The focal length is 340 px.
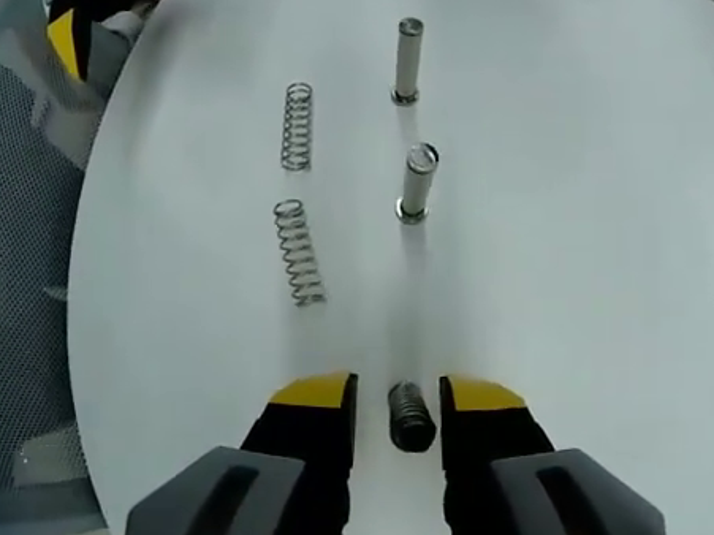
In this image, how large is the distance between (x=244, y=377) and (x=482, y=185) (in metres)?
0.16

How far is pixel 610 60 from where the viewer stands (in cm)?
17.8

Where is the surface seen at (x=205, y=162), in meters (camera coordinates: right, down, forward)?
(-0.095, -0.062, 0.184)

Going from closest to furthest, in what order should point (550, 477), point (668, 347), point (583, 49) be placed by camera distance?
point (550, 477), point (668, 347), point (583, 49)

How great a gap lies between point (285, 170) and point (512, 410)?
159 mm

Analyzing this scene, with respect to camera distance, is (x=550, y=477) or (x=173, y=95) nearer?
(x=550, y=477)

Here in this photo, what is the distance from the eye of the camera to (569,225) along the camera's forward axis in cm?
16.2

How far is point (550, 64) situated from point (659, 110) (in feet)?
0.37

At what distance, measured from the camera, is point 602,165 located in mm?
165

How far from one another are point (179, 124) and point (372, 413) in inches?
8.44

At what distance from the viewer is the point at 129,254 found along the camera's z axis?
0.18 metres

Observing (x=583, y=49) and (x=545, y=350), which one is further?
(x=583, y=49)

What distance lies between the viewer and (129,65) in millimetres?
212

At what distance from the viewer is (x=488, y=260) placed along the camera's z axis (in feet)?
0.53

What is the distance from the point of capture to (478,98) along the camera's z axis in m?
0.18

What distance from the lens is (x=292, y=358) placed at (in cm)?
16.3

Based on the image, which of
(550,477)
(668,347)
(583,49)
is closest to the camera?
(550,477)

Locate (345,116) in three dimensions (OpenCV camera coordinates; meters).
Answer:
(-0.008, -0.088, 0.182)

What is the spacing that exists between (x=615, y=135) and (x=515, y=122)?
0.08m

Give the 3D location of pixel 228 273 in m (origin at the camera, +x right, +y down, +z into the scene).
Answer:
(-0.069, 0.004, 0.172)

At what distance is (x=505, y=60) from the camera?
18.2 centimetres

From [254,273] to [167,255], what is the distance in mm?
60

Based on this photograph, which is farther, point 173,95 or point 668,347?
point 173,95
